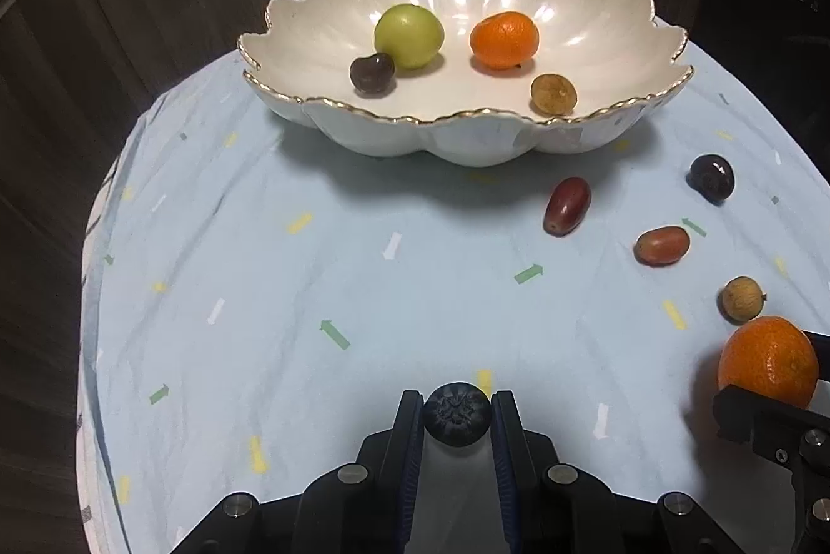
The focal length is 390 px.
What's the actual width across the dark blueberry at (455, 411)?
-> 0.021 metres
What's the straight distance from the dark blueberry at (455, 411) over to the dark cherry at (712, 177)?
[A] 0.403 metres
[B] 0.194 metres
-> B
